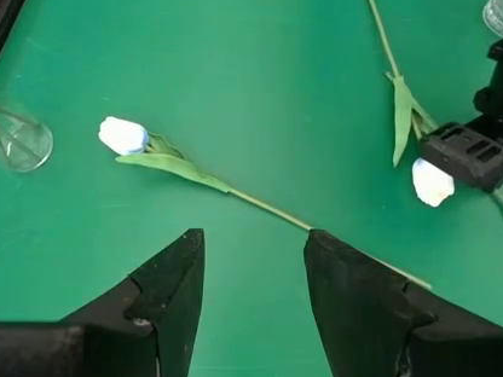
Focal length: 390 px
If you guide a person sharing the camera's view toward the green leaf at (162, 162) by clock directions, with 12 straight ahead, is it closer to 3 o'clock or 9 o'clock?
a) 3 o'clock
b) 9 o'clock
b
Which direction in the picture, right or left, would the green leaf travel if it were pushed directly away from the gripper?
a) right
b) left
b
